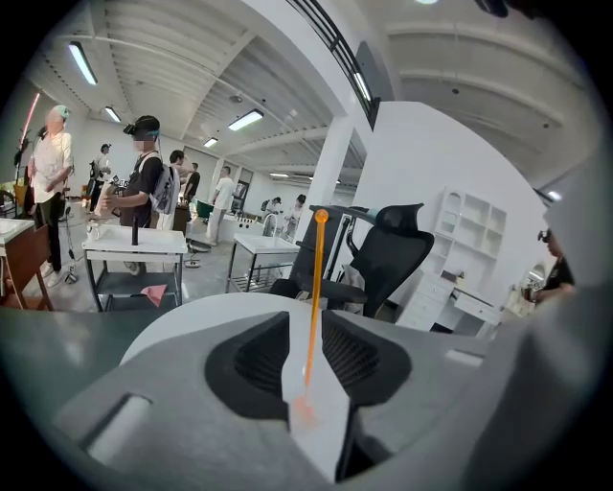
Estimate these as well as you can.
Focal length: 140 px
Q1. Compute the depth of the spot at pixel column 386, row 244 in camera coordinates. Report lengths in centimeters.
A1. Depth: 73.8 centimeters.

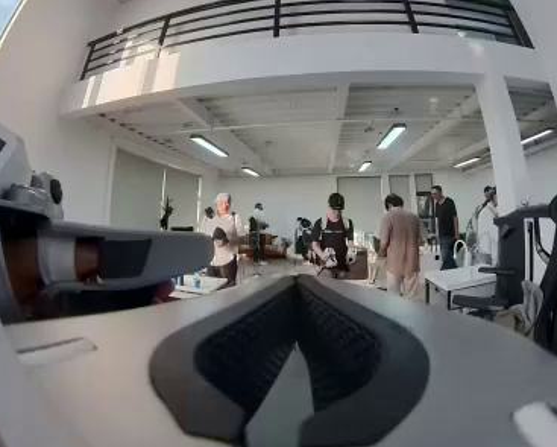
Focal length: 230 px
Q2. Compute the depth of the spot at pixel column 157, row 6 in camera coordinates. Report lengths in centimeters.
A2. Depth: 230.4 centimeters.

